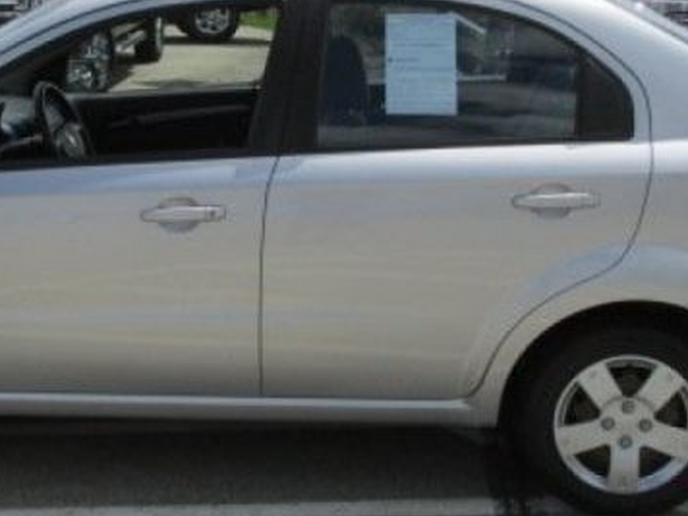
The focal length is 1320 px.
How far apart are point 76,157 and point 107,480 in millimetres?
1118

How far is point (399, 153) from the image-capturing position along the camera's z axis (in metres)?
3.94

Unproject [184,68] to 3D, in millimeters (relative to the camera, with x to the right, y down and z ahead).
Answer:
(-716, -852, 5860)

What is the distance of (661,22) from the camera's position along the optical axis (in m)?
4.21

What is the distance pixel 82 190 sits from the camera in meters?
3.91

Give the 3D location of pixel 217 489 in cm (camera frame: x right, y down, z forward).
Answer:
(-41, 75, 432)

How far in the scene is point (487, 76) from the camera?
4.02 metres

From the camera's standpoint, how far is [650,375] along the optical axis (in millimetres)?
4081

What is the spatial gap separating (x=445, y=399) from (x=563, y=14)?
1.23 meters

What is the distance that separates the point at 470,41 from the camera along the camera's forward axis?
4011 mm

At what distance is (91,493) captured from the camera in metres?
4.26

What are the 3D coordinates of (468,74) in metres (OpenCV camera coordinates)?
(0.38, -0.56, 4.01)

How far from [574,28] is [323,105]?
0.80 metres

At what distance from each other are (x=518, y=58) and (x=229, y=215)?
3.29 feet

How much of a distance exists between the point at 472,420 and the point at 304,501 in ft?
1.99

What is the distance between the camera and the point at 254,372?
13.2ft

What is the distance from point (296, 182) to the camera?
3.89 meters

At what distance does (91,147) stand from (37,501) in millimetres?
1313
